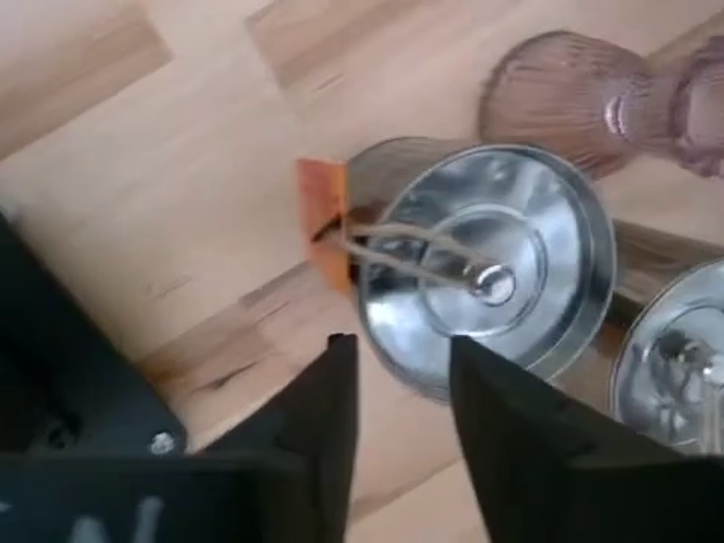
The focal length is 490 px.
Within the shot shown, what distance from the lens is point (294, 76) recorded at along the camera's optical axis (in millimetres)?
194

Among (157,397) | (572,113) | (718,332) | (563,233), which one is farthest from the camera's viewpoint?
(572,113)

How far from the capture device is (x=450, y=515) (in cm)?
27.3

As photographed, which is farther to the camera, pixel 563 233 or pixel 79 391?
pixel 79 391

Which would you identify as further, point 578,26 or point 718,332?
point 578,26

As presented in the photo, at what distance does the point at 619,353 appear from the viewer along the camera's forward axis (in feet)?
0.543

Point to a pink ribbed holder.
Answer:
[631, 97]

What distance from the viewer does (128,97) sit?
0.605 ft

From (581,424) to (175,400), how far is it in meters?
0.197

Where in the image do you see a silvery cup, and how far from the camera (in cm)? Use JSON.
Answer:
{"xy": [480, 279], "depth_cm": 13.5}

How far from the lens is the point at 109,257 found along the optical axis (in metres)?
0.199

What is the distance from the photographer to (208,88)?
0.189m

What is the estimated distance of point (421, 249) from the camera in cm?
13.8

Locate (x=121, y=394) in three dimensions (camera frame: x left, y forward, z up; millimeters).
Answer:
(95, 191, -48)

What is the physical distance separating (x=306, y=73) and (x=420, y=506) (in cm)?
22.7

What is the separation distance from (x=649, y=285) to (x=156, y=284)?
191 millimetres

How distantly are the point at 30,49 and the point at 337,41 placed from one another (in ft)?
0.364

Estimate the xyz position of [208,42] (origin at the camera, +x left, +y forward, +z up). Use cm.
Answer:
(5.8, 18.5, 8.7)

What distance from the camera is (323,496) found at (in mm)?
62
